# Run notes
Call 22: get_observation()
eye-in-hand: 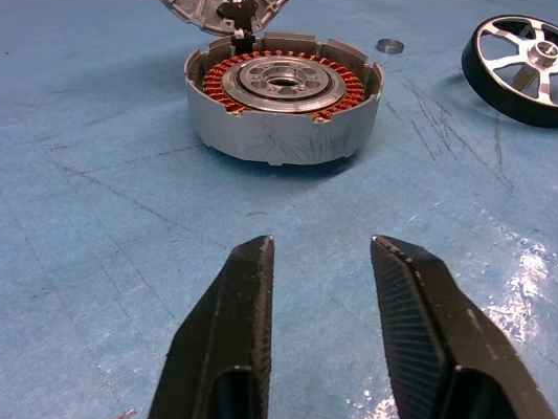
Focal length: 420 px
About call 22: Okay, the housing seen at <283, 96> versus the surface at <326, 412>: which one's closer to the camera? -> The surface at <326, 412>.
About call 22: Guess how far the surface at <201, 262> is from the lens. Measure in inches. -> Approx. 5.9in.
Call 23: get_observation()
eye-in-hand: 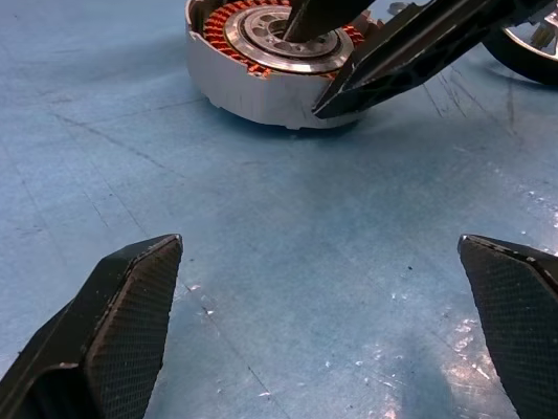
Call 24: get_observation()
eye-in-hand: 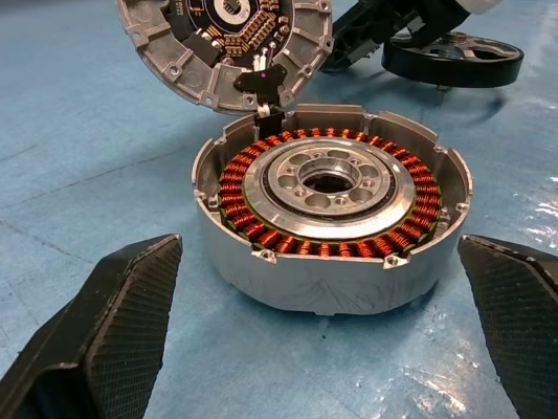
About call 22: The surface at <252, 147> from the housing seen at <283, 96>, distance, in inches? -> Approx. 1.2in.
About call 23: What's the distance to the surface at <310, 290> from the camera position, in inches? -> Approx. 4.8in.
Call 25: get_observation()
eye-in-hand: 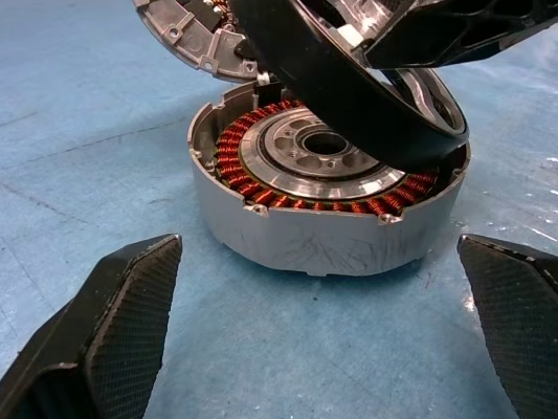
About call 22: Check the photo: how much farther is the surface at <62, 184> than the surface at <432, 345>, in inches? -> Approx. 4.5in.
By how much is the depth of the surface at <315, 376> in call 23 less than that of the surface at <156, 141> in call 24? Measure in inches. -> 4.5in.
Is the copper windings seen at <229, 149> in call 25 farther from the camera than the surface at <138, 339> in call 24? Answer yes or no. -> Yes.
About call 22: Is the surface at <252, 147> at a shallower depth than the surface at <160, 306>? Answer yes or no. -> No.
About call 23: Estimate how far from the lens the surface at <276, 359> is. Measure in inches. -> Approx. 4.2in.
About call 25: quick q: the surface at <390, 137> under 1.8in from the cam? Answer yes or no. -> No.
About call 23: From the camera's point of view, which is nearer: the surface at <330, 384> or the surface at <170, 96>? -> The surface at <330, 384>.
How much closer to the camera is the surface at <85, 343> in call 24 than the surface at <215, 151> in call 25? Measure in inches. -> 3.4in.
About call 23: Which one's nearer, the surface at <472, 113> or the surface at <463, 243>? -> The surface at <463, 243>.
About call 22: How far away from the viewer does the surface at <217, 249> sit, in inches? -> Approx. 6.1in.
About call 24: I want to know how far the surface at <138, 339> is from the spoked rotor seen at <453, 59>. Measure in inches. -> Approx. 9.1in.
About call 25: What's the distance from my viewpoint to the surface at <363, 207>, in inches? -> Approx. 4.7in.
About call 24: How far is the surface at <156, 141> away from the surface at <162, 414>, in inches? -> Approx. 5.7in.
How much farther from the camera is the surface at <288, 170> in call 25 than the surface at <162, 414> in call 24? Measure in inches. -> 0.9in.
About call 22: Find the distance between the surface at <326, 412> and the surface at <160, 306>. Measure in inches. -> Approx. 2.4in.
